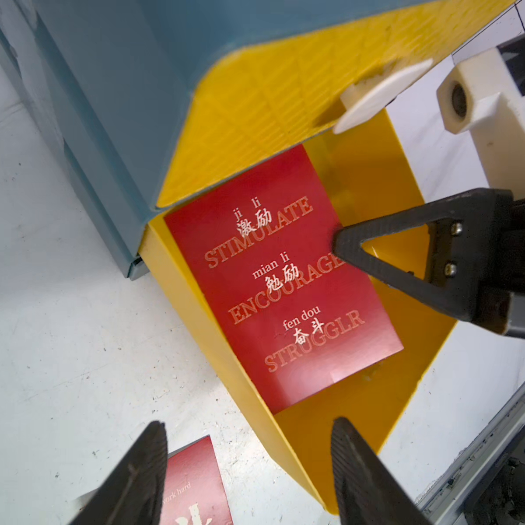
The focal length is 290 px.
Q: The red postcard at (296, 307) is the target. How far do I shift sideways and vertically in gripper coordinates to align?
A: The gripper should go 0.035m right and 0.021m down.
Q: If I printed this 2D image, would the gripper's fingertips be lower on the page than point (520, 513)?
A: No.
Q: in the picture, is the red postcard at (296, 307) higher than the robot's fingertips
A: Yes.
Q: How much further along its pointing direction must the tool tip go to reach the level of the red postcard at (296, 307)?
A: 0.095m along the approach axis.
